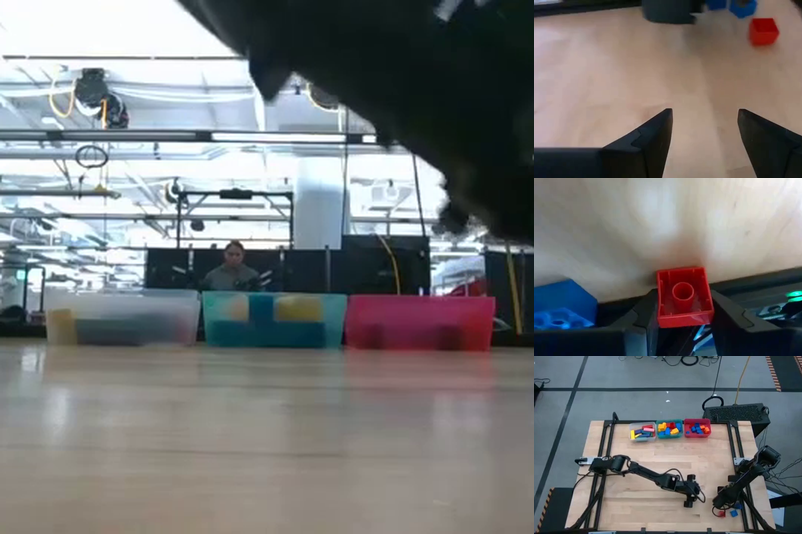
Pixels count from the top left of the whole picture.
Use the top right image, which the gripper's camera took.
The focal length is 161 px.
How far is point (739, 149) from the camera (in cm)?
14.8
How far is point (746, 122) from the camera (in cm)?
9.4
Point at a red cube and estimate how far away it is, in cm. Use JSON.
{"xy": [763, 30], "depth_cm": 21.3}
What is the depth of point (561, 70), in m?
0.20
